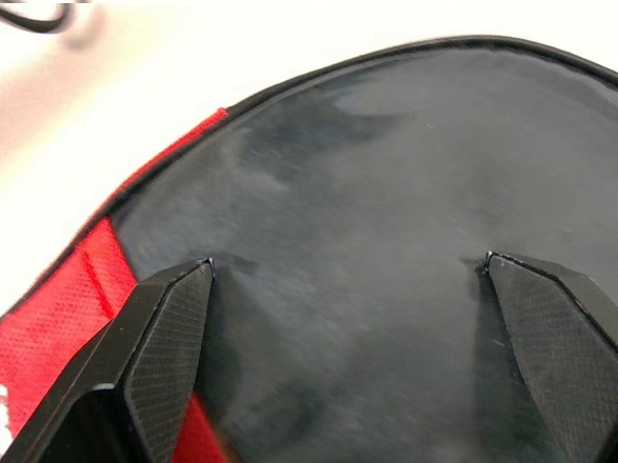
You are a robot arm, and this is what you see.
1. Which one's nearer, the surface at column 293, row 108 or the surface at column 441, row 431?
surface at column 441, row 431
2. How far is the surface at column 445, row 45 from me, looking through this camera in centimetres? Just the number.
13.0
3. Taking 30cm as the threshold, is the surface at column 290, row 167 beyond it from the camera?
no
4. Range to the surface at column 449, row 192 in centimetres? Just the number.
11.6
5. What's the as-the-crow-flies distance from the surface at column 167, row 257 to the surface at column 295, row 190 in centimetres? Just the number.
3.8
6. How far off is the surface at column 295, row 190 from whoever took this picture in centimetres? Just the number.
11.5
